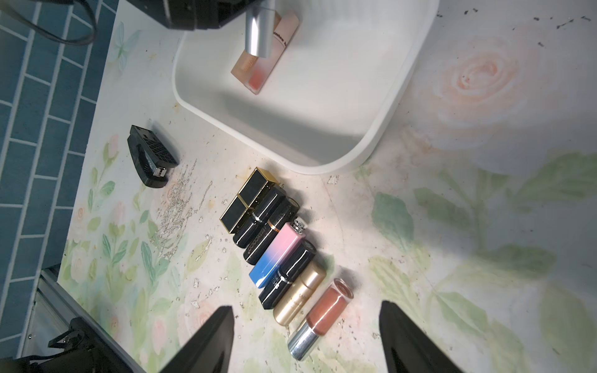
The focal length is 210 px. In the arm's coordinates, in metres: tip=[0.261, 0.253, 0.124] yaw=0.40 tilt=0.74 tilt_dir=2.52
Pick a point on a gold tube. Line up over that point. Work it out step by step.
Gold tube: at (301, 290)
Going straight down, the gripper lands at: (355, 269)
Gap right in the picture ≈ -0.046 m
Gap up in the picture ≈ -0.020 m
Picture right, in the arm's axes = (cos(yaw), sin(yaw)) = (cos(0.40), sin(0.40)) = (0.921, 0.389)
Picture up, in the arm's axes = (-sin(yaw), cos(yaw)) = (-0.389, 0.921)
Move = gap right × picture right + gap up × picture up = -0.046 × (0.921, 0.389) + (-0.020) × (-0.389, 0.921) = (-0.035, -0.036) m
New position = tip + move = (0.261, 0.253) + (-0.035, -0.036) = (0.226, 0.217) m
Distance to move = √((-0.035)² + (-0.036)²) = 0.050 m
Already lined up (within 0.02 m)? 0.050 ≥ 0.02, so no
